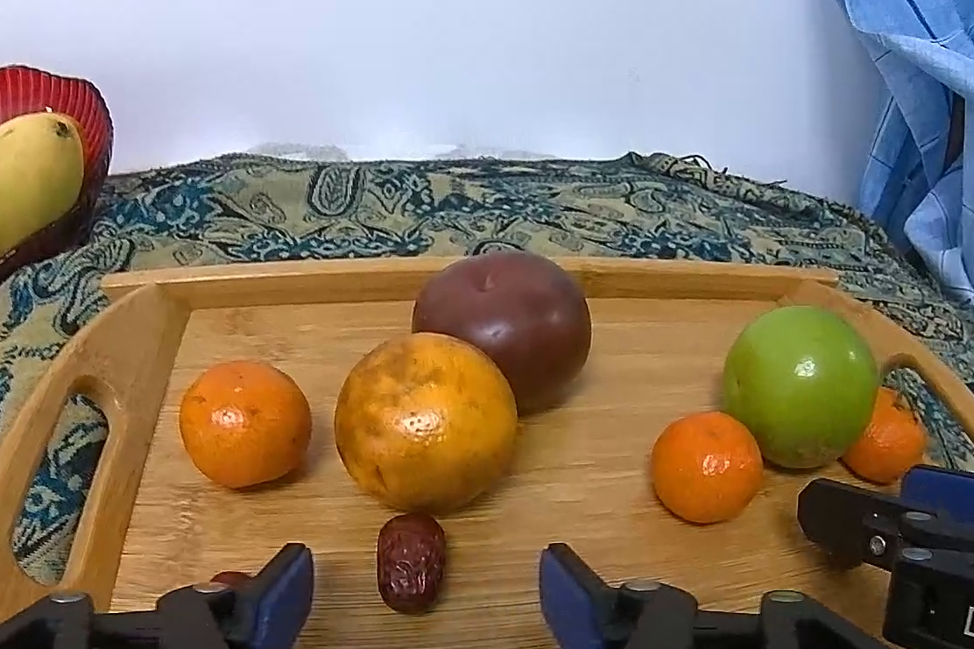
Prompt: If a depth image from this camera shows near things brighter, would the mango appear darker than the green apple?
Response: yes

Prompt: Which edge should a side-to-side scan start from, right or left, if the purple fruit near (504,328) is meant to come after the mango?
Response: left

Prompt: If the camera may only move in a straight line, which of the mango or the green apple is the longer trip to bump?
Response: the mango

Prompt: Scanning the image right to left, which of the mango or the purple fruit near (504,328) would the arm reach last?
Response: the mango

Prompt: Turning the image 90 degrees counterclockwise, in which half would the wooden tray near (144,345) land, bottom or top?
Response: bottom

